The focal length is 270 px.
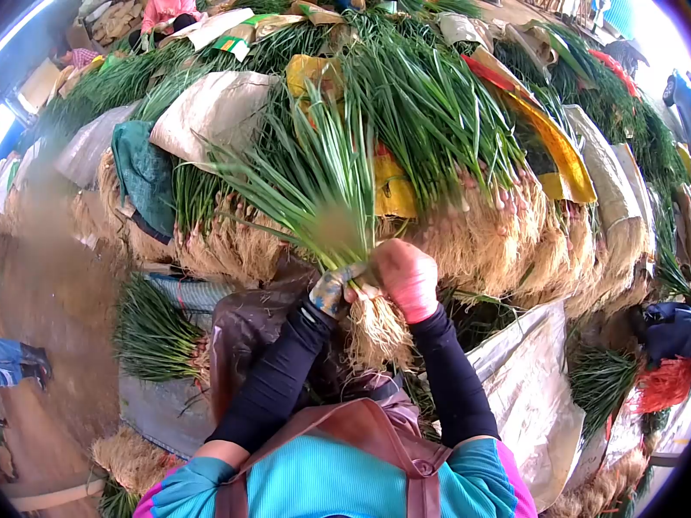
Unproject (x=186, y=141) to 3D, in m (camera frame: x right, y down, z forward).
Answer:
(-0.407, -0.303, 0.546)

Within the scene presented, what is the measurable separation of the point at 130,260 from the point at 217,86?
790 mm

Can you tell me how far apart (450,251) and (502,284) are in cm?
15.8

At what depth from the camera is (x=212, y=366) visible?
0.384m

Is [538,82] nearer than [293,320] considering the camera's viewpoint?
No

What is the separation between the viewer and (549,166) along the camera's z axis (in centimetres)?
42.3

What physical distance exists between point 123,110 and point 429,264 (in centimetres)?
143.2

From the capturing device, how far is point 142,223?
59.2cm

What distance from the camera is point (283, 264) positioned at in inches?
20.72

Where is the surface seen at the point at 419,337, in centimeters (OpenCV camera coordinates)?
(11.0, 11.6, 36.7)

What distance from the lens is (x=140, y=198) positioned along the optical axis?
1.838ft

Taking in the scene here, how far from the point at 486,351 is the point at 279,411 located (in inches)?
21.66

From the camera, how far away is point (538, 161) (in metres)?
0.434

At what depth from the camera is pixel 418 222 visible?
511 mm

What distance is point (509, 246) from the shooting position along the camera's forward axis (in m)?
0.420

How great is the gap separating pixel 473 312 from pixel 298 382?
56.9 cm

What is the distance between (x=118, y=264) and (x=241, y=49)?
1084 millimetres

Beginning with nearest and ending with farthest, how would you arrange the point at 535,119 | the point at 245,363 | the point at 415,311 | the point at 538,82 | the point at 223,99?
1. the point at 415,311
2. the point at 245,363
3. the point at 535,119
4. the point at 223,99
5. the point at 538,82

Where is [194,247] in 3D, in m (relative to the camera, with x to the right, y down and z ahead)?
(-0.369, -0.027, 0.576)

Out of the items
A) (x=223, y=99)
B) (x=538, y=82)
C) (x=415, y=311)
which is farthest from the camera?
(x=538, y=82)

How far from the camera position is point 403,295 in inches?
14.16

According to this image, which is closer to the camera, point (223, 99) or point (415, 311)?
point (415, 311)

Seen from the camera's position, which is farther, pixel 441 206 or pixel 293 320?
pixel 441 206
